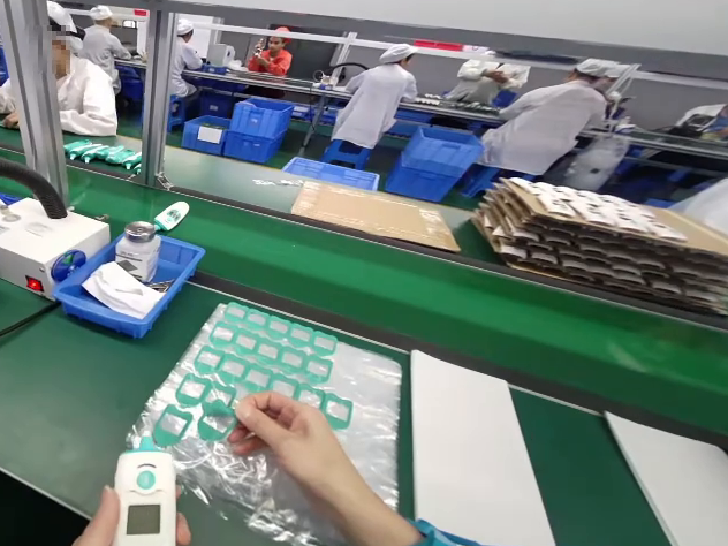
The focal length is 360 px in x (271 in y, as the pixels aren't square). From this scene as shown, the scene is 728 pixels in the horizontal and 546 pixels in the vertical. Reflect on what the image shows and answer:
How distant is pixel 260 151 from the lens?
3029 millimetres

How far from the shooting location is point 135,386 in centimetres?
34.7

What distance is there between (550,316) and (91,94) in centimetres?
143.1

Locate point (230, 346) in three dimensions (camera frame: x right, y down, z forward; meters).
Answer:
(-0.147, 0.121, 0.425)

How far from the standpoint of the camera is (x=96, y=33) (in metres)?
2.317

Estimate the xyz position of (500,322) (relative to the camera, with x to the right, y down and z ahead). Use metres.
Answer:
(0.188, 0.096, 0.727)

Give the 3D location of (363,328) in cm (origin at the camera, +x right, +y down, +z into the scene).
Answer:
(-0.5, 10.9, 60.9)

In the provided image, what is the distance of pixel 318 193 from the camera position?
0.996m

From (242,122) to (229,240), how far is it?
2.736 m

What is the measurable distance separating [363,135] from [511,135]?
1.051 meters

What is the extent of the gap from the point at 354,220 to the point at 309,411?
2.134 feet

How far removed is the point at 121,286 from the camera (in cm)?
42.4

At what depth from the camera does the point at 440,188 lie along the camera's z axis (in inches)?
127.88

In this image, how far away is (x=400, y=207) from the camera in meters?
1.072

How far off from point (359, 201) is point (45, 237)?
796mm

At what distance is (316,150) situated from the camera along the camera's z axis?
4281 millimetres

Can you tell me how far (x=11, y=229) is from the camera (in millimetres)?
331

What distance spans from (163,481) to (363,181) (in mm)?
1767
